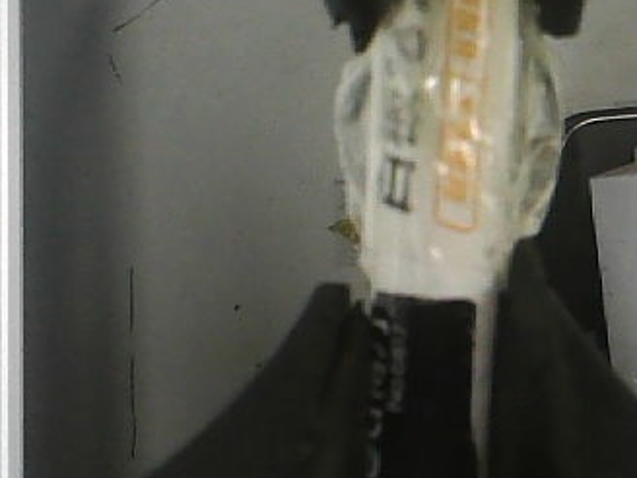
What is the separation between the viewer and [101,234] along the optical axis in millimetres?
1138

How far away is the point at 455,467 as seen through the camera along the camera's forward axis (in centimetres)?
11.1

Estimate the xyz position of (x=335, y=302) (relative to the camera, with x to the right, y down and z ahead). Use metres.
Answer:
(0.002, 0.008, 0.116)

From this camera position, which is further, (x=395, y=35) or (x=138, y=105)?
(x=138, y=105)

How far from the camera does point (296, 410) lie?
9.1 centimetres

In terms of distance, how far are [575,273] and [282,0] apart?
0.492 meters

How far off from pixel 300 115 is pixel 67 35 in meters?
0.297

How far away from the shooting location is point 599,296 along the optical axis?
2.934ft

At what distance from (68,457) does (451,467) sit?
1064mm

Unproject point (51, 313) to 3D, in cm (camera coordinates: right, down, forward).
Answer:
(-29.6, 8.0, 113.4)

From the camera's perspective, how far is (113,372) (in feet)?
3.675

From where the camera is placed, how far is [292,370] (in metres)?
0.100

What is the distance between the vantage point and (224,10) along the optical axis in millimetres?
1151

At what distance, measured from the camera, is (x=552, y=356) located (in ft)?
0.314

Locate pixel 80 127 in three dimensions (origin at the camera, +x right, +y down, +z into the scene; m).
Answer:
(-0.276, -0.133, 1.155)

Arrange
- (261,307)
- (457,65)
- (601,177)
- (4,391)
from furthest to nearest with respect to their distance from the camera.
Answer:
1. (261,307)
2. (601,177)
3. (4,391)
4. (457,65)

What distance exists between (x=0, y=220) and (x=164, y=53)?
0.758 meters

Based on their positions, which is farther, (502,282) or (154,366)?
(154,366)

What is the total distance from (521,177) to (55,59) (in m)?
1.124

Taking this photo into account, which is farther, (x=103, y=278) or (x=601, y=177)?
(x=103, y=278)

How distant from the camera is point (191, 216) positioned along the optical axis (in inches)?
44.42

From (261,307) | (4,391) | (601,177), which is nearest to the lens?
(4,391)

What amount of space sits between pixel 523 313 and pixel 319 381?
0.079 ft
